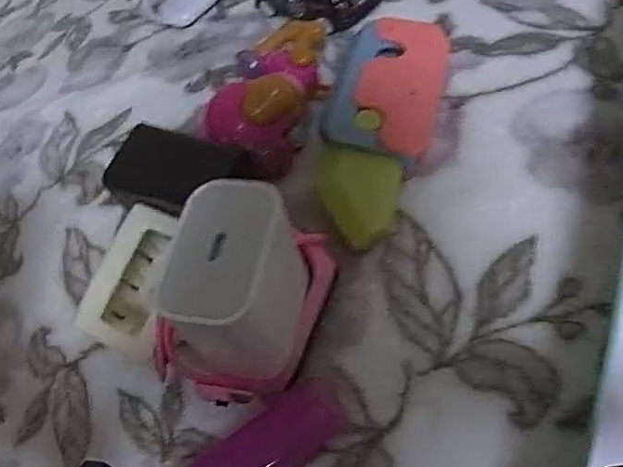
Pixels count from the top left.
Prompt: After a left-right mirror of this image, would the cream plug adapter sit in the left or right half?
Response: right

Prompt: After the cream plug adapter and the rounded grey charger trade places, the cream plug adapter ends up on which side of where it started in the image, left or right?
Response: right

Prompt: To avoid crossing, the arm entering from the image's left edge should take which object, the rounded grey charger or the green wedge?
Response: the rounded grey charger

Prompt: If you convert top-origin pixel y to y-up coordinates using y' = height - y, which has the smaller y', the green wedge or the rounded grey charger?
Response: the rounded grey charger

